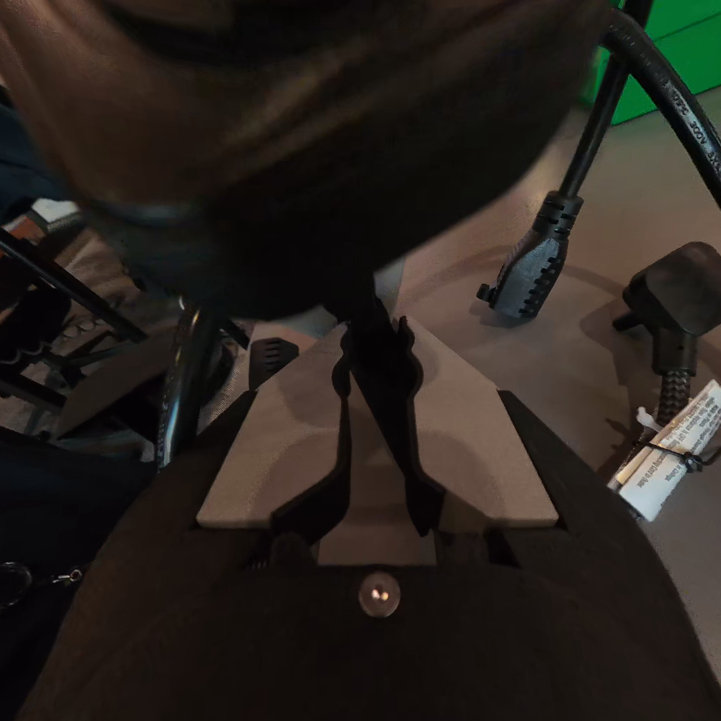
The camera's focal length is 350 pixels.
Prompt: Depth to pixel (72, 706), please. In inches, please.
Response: About 1.7 in.

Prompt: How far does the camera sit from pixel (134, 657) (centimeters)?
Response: About 4.6 cm.

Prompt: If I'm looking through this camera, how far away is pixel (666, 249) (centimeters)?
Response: About 18.5 cm.

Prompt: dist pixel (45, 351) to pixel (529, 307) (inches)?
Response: About 66.8 in.

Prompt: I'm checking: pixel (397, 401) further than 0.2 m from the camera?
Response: No.

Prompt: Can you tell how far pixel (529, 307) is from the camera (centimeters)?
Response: About 18.2 cm.

